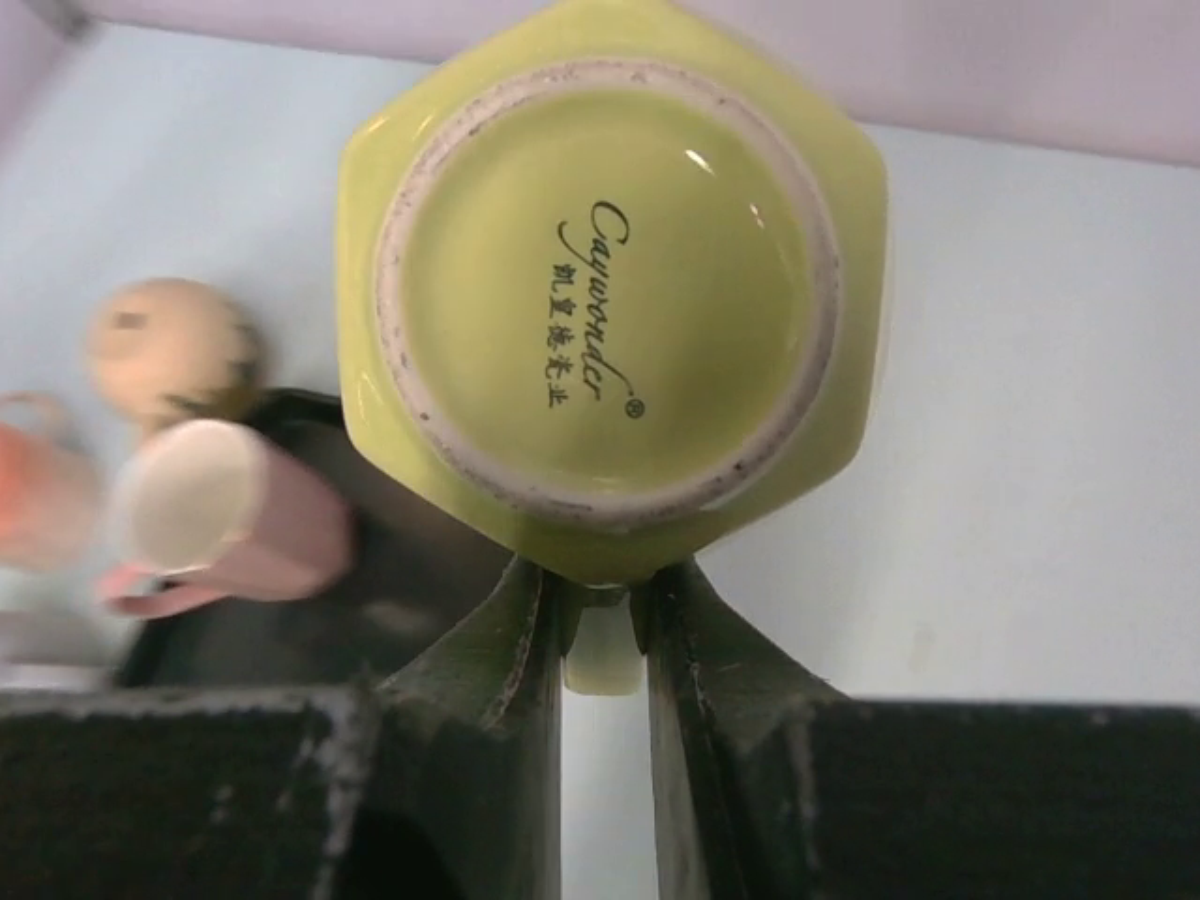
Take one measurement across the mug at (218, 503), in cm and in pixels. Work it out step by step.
Real span ≈ 9.3 cm
Edge pixels: (208, 420), (231, 595)
Apparent span = √((231 − 208)² + (595 − 420)²) = 177 px
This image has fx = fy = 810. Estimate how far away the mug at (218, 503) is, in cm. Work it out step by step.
Depth = focal length × real span / apparent span = 810 × 9.3 / 177 = 42.6 cm
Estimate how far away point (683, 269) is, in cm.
7.7
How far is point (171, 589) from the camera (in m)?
0.455
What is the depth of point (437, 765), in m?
0.044
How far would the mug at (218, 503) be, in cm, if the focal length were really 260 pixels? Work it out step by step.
Depth = focal length × real span / apparent span = 260 × 9.3 / 177 = 13.7 cm
